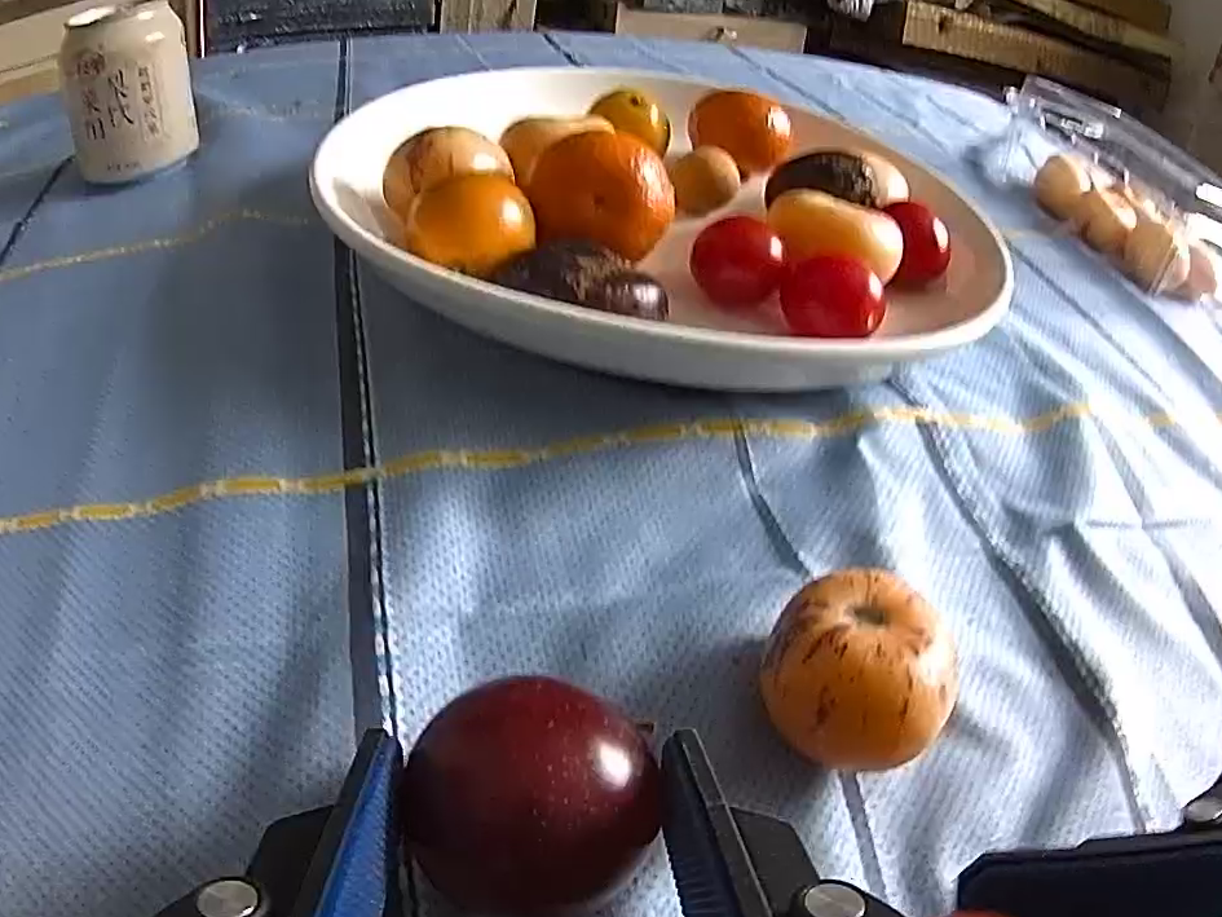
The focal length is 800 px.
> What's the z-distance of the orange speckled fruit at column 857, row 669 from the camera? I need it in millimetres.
128 mm, roughly.
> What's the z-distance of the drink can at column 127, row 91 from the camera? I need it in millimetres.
289 mm, roughly.
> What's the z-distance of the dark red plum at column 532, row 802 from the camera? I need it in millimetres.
105 mm, roughly.
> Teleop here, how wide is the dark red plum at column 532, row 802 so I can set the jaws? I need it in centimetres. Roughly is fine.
My estimate is 4 cm.
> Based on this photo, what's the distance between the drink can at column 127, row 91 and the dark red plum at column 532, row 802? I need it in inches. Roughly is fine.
roughly 14 in
